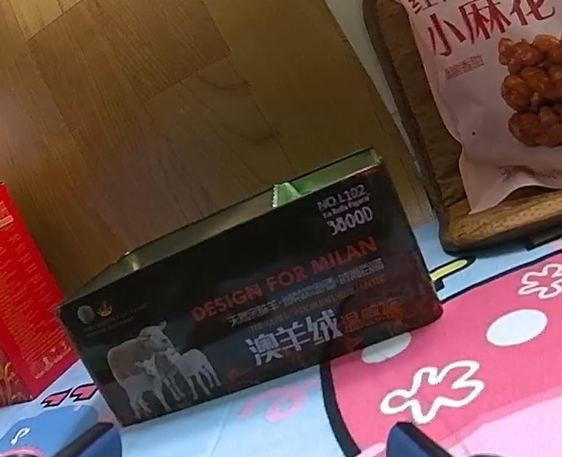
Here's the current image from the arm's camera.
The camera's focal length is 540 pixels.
The camera depth at the spot at pixel x=328, y=142 is 464 mm.
The camera depth at the spot at pixel x=182, y=137 is 478 mm.
The camera depth at the spot at pixel x=405, y=171 is 461 mm.
The camera depth at the spot at pixel x=33, y=39 is 474 mm.
The camera depth at the spot at pixel x=191, y=375 is 288 mm.
